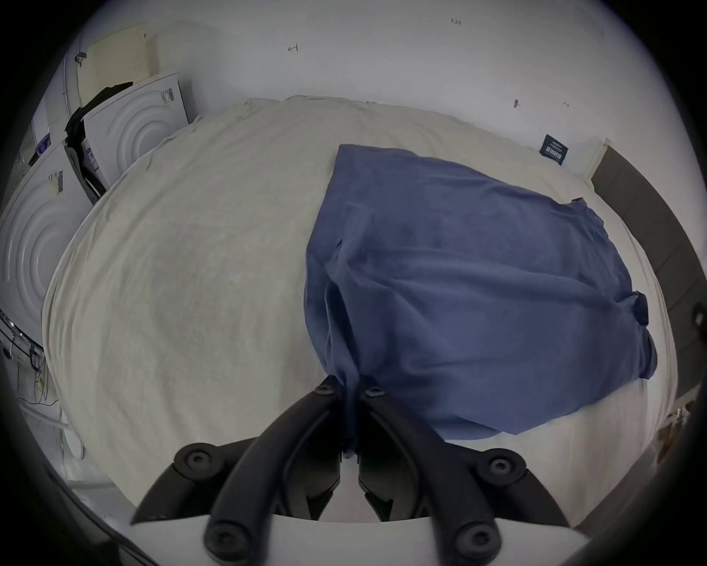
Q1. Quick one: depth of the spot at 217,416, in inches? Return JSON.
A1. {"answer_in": 3.9}

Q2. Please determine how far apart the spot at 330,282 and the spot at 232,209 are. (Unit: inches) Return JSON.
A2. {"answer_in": 5.7}

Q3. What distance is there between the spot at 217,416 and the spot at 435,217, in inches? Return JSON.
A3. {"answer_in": 10.5}

